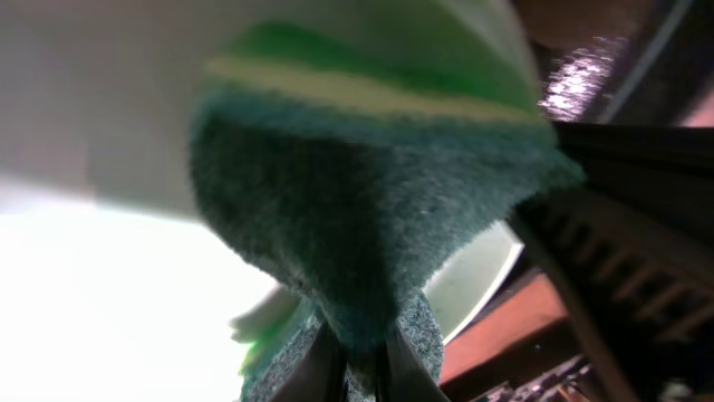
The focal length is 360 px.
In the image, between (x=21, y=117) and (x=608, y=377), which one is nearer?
(x=21, y=117)

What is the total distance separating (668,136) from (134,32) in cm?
10.0

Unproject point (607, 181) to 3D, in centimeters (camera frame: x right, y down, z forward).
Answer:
(4.9, -0.4, 7.1)

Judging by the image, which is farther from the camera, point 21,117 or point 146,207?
point 146,207

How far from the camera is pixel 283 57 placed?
0.230 feet

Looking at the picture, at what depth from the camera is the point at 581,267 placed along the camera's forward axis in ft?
0.278

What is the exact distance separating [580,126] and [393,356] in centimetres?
6.3

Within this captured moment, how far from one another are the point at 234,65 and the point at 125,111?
0.074ft

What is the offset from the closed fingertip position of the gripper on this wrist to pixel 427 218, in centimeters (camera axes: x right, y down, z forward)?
(1.3, -3.1, -3.0)

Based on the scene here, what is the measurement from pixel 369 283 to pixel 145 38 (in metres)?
0.059

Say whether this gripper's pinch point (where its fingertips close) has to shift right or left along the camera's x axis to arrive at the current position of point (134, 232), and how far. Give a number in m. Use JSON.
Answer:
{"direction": "left", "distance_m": 0.053}

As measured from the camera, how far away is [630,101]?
0.471 ft

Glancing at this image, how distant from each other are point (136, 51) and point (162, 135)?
17 mm

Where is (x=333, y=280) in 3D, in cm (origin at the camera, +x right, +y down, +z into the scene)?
(-0.5, 1.5, 6.9)

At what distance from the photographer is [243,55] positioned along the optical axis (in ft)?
0.229

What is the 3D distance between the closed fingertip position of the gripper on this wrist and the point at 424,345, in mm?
22

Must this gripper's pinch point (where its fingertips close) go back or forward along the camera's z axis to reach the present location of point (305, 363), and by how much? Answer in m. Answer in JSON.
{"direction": "back", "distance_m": 0.030}

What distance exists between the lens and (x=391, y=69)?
2.99 inches

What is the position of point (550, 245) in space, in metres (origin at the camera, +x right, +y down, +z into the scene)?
(0.045, 0.010, 0.085)

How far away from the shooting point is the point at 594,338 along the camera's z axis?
0.274 ft

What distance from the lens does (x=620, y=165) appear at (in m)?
0.071

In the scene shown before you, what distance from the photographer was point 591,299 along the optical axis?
0.278 feet

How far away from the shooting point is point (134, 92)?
0.067 meters
